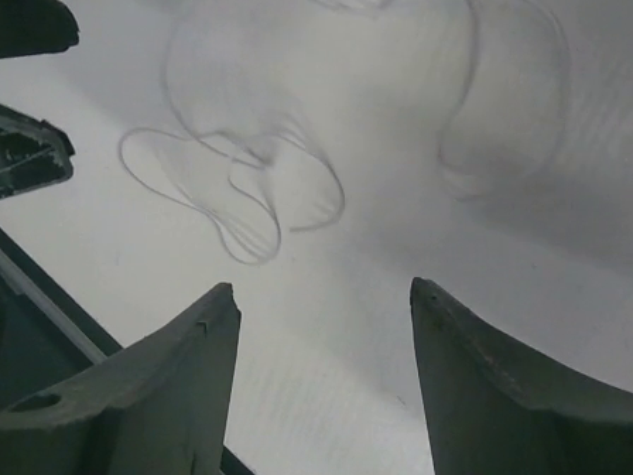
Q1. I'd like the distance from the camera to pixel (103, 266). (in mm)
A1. 277 mm

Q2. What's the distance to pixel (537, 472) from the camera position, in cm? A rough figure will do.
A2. 6 cm

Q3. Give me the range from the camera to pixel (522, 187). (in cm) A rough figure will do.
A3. 16 cm

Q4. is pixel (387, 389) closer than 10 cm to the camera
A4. nope

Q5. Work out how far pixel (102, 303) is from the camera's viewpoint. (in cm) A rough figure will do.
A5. 28 cm

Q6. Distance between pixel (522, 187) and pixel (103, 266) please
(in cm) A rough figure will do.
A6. 21 cm

